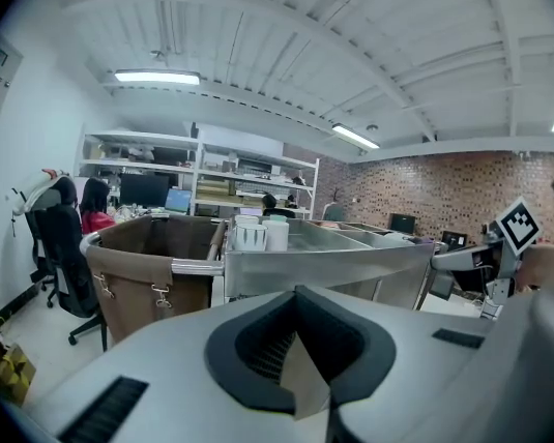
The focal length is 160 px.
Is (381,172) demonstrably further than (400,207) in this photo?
Yes

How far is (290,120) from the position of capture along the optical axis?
2897 mm

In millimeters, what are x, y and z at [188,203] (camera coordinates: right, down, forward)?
(-896, -172, 1502)

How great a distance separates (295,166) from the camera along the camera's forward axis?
278.2 centimetres

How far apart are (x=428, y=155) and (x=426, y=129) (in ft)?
2.096

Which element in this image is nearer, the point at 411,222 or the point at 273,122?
the point at 411,222

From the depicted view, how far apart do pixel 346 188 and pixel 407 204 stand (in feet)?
6.044

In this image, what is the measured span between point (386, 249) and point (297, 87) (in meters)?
2.549

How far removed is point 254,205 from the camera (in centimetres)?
233.3

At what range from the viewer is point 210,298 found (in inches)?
11.04

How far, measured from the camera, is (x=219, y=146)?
2068mm

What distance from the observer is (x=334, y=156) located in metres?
3.616

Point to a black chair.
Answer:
(64, 250)

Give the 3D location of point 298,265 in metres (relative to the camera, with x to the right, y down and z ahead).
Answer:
(0.038, 0.079, 0.274)

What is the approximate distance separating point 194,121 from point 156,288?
326.1 cm

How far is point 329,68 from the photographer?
134.4cm

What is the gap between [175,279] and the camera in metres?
0.237

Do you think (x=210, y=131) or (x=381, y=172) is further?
(x=210, y=131)
